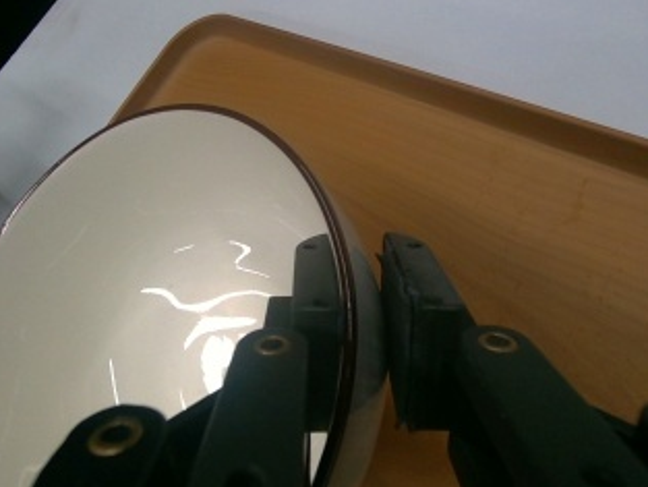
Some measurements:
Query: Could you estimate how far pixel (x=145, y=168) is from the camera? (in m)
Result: Pixel (x=145, y=168) sits about 0.111 m away.
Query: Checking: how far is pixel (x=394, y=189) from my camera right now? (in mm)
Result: Maybe 198 mm.
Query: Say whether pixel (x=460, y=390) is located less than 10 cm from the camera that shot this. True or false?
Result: true
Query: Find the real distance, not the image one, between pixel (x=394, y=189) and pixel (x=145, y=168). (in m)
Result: About 0.115 m.
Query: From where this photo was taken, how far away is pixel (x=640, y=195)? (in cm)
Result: Roughly 15.9 cm.
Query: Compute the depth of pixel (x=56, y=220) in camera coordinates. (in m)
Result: I'd estimate 0.125 m.
